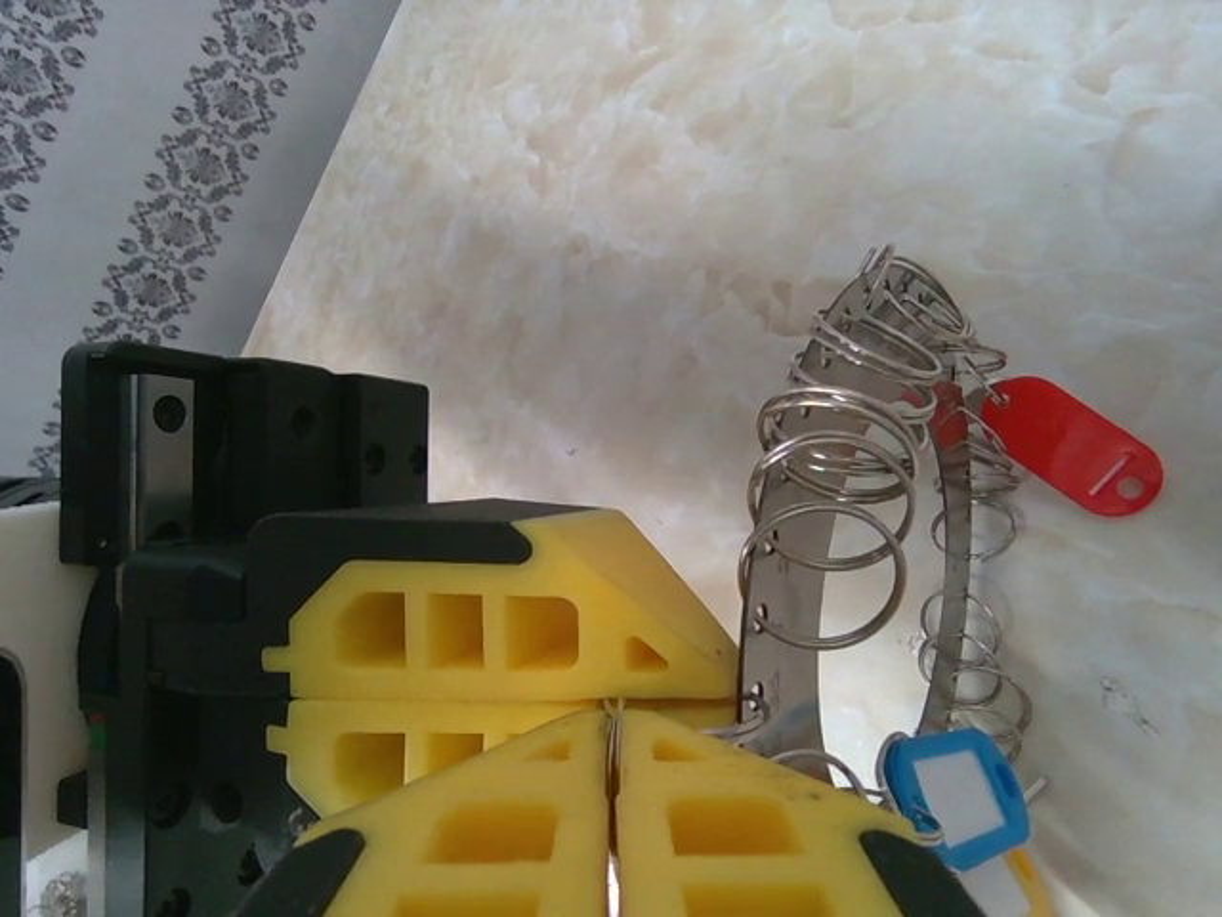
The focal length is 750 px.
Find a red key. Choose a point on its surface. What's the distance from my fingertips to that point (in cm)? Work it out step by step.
Where the fingertips would meet: pixel (616, 750), depth ≈ 9.3 cm
Red key: pixel (1062, 440), depth ≈ 20.6 cm
Ahead = object depth - fingertip depth = 20.6 - 9.3 = 11.3 cm
Right of the fingertips ≈ 12.4 cm
Down from the fingertips ≈ -4.3 cm
Total distance = √(ahead² + right² + down²) = √(11.3² + 12.4² + (-4.3)²) = 17.3 cm
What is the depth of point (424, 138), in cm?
52.8
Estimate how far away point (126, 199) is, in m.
0.615
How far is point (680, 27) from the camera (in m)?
0.371
